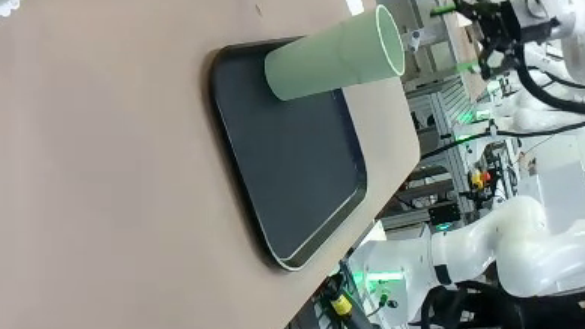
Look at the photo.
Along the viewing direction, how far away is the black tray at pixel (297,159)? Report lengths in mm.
687 mm

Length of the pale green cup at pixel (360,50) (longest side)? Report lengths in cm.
16.8 cm

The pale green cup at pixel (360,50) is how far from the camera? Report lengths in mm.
597 mm

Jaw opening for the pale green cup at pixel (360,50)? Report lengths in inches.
2.8 in

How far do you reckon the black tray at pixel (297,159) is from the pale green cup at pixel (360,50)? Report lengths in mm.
169 mm

